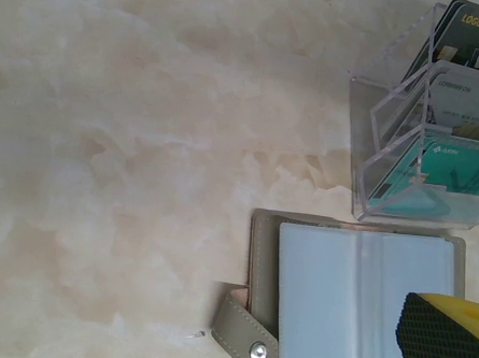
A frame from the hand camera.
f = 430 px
Operator: By how much, and which way, is the card holder @ 358,315 off to the side of the gripper?
Robot: 9.6cm to the right
Operator: How much does the wrist need to advance for the fingertips to be even with the card holder @ 358,315?
Robot: 10.9cm
Operator: The card holder @ 358,315 relative to the end effector axis, up/down, as seen from the wrist camera?
Robot: 11.6cm down
